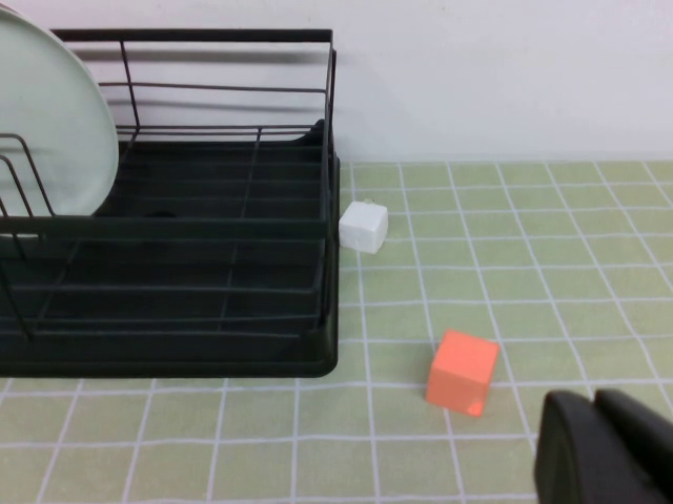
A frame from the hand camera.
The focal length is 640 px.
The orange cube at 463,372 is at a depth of 41.9 cm.
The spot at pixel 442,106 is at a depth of 66.8 cm.
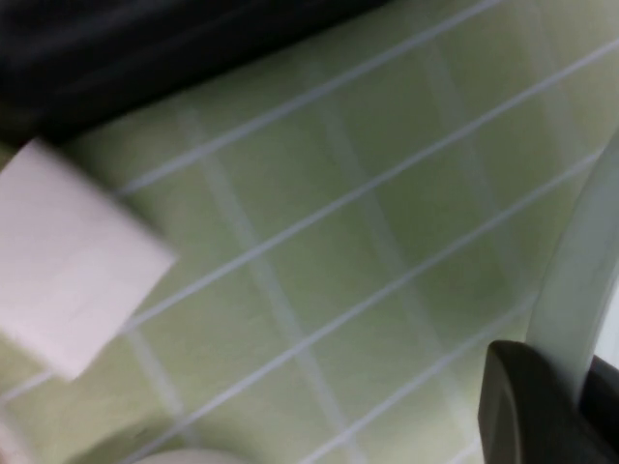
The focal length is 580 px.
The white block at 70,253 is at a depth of 18.1 cm.
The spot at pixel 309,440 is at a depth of 24.2 cm.
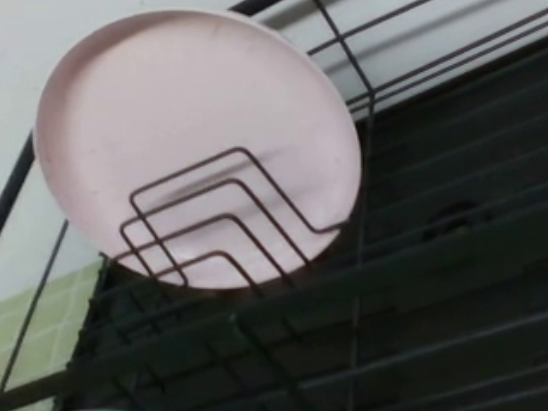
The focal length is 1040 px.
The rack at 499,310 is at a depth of 52.8 cm.
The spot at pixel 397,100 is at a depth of 72.1 cm.
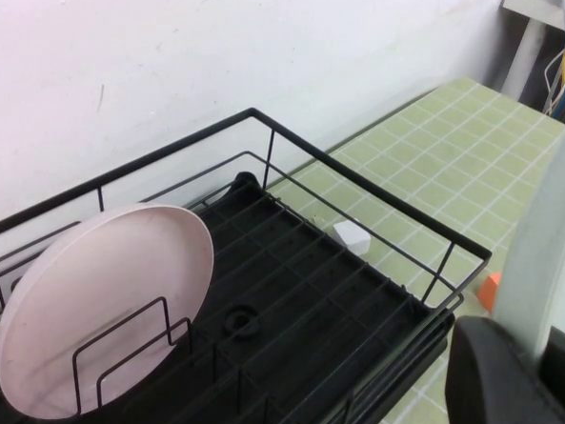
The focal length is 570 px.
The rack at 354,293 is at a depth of 63.7 cm.
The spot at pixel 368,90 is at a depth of 85.7 cm.
